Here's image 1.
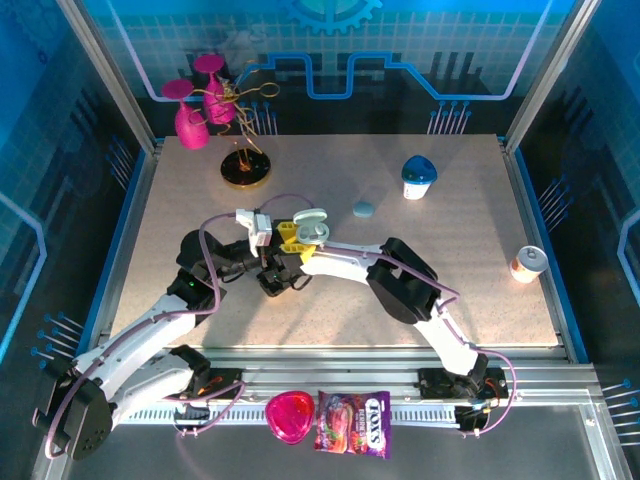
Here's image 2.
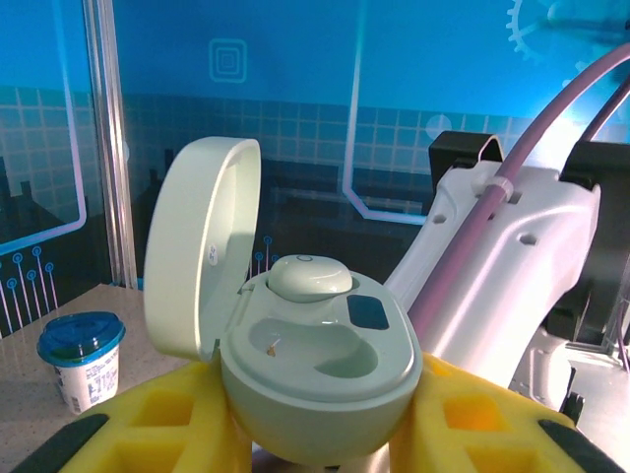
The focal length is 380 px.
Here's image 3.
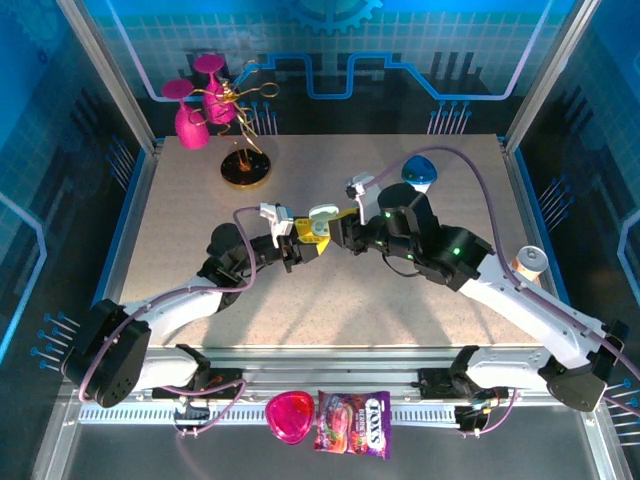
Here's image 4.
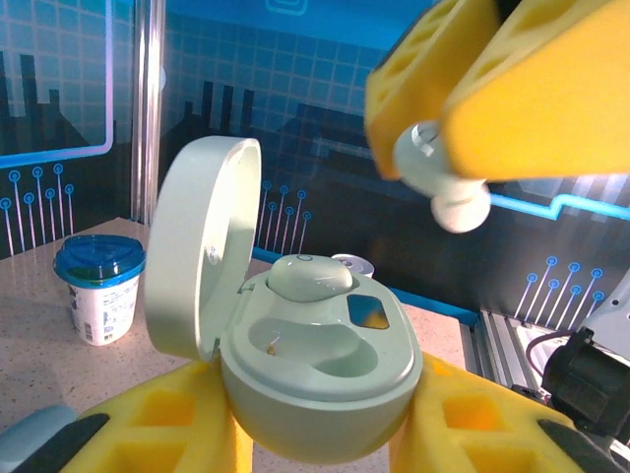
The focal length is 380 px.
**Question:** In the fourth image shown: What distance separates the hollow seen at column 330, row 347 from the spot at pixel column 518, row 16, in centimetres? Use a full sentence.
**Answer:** Measured in 3D, the distance from the hollow seen at column 330, row 347 to the spot at pixel column 518, row 16 is 7.6 cm.

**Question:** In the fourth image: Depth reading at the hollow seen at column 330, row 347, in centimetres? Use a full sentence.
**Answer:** The depth at the hollow seen at column 330, row 347 is 7.8 cm.

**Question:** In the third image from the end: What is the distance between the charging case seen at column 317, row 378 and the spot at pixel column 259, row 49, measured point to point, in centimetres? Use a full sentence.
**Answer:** The distance of the charging case seen at column 317, row 378 from the spot at pixel column 259, row 49 is about 73.7 cm.

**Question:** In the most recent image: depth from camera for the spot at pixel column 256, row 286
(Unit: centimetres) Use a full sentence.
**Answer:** The range from the camera to the spot at pixel column 256, row 286 is 9.5 cm.

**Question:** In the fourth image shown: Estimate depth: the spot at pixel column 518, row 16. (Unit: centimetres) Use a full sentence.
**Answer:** By my estimate, the spot at pixel column 518, row 16 is 7.6 cm from the camera.

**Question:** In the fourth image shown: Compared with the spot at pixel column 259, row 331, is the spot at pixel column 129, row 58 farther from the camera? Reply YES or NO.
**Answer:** YES

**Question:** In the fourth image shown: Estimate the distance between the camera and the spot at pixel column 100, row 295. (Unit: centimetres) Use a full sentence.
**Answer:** The range from the camera to the spot at pixel column 100, row 295 is 41.6 cm.

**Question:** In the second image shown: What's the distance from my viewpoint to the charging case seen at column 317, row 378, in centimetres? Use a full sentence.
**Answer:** The depth at the charging case seen at column 317, row 378 is 6.2 cm.

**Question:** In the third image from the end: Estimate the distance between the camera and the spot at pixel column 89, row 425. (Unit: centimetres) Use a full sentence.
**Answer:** The camera's distance to the spot at pixel column 89, row 425 comes out to 5.9 cm.

